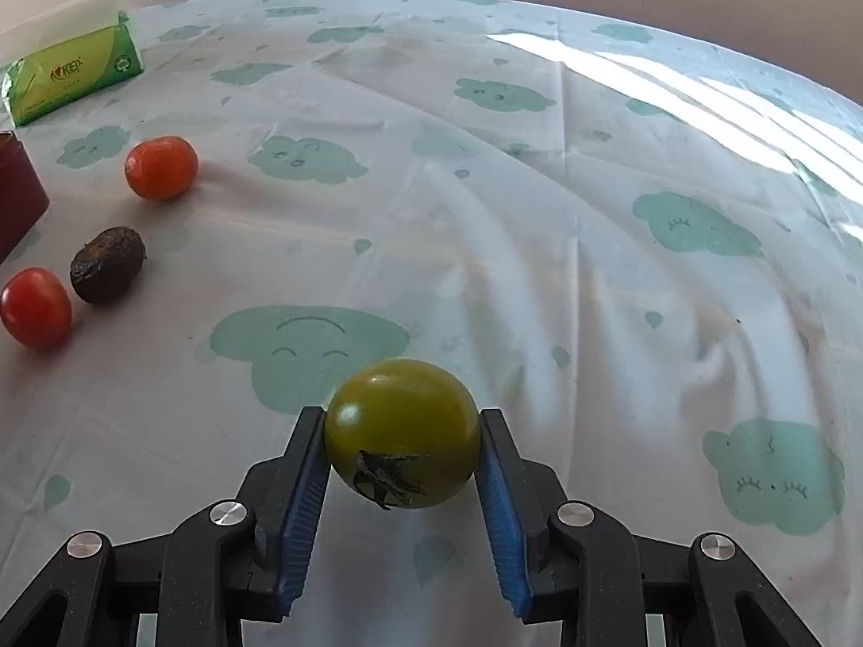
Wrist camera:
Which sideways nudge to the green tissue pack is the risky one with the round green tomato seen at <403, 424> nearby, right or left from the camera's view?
Right

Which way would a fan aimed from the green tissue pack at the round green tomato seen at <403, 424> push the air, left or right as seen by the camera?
Right

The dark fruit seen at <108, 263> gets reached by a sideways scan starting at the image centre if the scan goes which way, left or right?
Left

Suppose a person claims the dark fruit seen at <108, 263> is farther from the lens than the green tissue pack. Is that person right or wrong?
Wrong

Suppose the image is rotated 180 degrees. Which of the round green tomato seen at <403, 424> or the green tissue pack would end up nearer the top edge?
The round green tomato

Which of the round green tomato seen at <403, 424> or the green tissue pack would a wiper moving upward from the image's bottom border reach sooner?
The round green tomato

